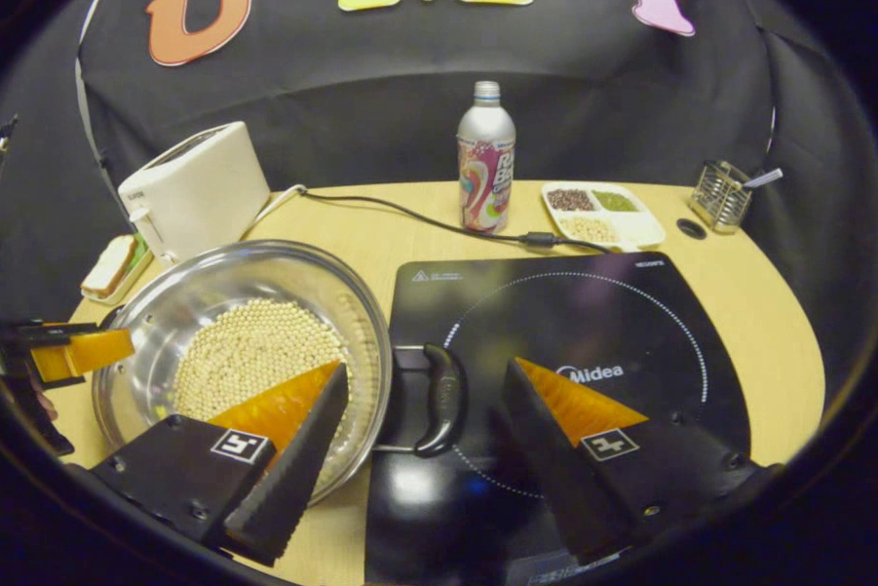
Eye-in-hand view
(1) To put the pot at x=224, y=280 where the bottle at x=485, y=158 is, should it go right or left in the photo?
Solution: Right
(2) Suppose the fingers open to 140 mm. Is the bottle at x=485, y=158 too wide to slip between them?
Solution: No
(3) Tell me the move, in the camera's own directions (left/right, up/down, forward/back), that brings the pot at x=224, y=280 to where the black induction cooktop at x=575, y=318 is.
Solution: Right 310 mm, then down 26 mm, then back 44 mm
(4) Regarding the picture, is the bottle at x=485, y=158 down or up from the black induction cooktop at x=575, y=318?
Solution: Up
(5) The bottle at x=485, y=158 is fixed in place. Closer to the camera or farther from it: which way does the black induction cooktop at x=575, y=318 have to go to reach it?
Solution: Farther
